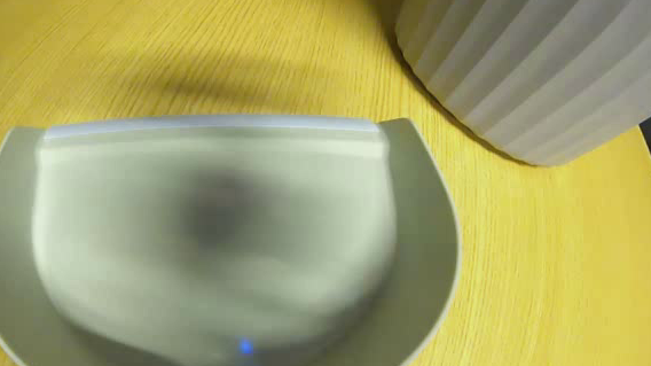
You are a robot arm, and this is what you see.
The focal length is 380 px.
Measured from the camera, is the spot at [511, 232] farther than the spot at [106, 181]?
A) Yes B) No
A)

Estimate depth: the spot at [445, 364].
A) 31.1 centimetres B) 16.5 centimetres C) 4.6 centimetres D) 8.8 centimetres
B)

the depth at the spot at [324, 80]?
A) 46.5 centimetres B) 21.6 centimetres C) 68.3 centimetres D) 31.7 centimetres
B)

